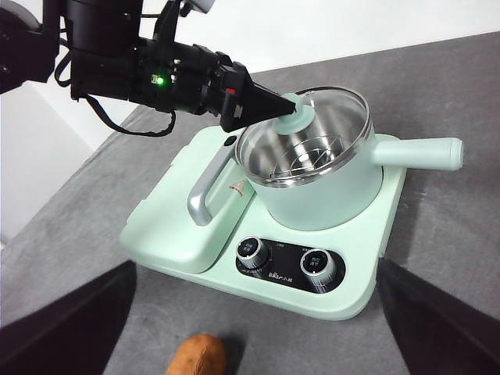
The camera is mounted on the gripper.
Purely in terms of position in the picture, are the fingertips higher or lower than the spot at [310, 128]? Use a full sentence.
In the picture, the fingertips appear lower than the spot at [310, 128].

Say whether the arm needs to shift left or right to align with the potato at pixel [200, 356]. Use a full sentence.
With the gripper as reference, the potato at pixel [200, 356] sits to the left.

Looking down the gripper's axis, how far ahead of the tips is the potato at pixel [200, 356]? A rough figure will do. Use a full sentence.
The axial distance from the jaws to the potato at pixel [200, 356] is 18 centimeters.

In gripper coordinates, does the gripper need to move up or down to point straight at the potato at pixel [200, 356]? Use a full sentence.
To aim directly at the potato at pixel [200, 356], the end effector must shift, in its own frame, down.

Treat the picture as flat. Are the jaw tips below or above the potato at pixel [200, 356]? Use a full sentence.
In the picture, the jaw tips are above the potato at pixel [200, 356].

